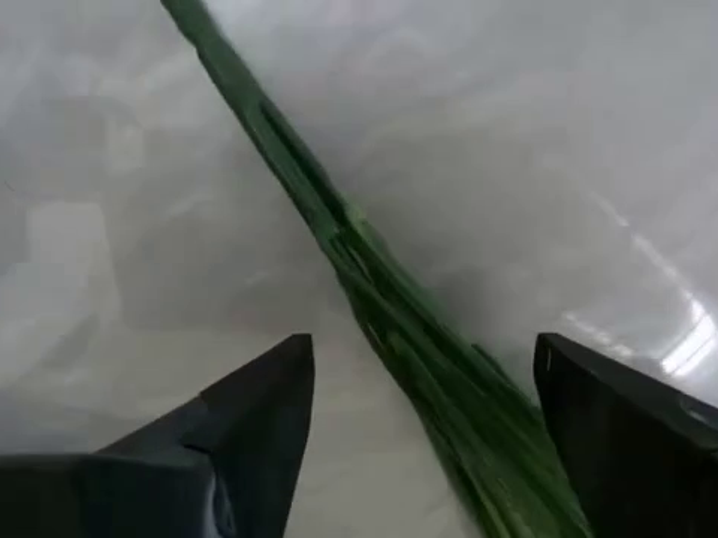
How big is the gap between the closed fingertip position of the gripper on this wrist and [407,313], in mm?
13

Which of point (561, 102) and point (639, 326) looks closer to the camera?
point (561, 102)

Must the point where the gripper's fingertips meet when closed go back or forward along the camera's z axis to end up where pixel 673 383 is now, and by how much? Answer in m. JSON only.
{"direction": "forward", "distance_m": 0.030}

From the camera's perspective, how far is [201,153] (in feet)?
0.34

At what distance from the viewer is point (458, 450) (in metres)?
0.13

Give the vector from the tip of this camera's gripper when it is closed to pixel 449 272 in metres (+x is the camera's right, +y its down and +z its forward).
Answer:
(0.007, -0.019, 0.007)

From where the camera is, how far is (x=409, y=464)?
0.13 metres

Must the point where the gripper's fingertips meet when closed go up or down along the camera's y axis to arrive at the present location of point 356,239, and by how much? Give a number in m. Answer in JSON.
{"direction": "up", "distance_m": 0.027}

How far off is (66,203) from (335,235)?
58 millimetres

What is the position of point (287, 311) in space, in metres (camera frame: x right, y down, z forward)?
(-0.017, 0.011, 0.120)

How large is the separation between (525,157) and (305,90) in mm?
50

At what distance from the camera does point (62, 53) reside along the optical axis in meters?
0.10

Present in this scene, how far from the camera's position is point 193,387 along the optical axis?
12.4cm

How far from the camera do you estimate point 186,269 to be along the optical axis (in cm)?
11.3

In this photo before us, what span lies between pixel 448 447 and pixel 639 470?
6.8 centimetres

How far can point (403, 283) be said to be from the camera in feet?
0.38

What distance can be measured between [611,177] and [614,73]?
0.90 inches

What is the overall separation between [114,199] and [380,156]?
58 millimetres

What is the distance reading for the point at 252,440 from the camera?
7.0 cm

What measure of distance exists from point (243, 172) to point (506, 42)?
0.06 m

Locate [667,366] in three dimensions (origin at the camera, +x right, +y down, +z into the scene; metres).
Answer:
(0.090, 0.029, 0.136)

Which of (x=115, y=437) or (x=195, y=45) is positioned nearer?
(x=195, y=45)

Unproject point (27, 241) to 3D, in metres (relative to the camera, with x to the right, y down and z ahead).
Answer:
(-0.071, -0.006, 0.107)

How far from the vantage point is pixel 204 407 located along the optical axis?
0.07 metres
